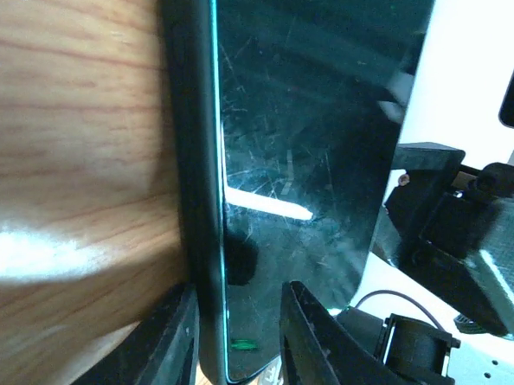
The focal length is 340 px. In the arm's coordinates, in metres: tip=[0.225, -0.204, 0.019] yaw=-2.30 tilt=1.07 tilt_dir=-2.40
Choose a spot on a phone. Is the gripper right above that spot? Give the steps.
Phone: pixel (292, 64)
Going straight down, the gripper lands at: (239, 302)
Offset right in the image ≈ 0.023 m
Offset up in the image ≈ 0.060 m
Image right, in the arm's axes = (cos(yaw), sin(yaw)) = (cos(-2.30), sin(-2.30)) = (-0.666, -0.746)
Image up, in the arm's axes = (-sin(yaw), cos(yaw)) = (0.746, -0.666)
Move = offset right × image right + offset up × image up = 0.023 × (-0.666, -0.746) + 0.060 × (0.746, -0.666) = (0.029, -0.057) m
Goal = tip + move = (0.225, -0.204) + (0.029, -0.057) = (0.254, -0.261) m
Distance to move = √(0.029² + (-0.057)²) = 0.064 m
Lined up (within 0.02 m)? 0.064 ≥ 0.02, so no
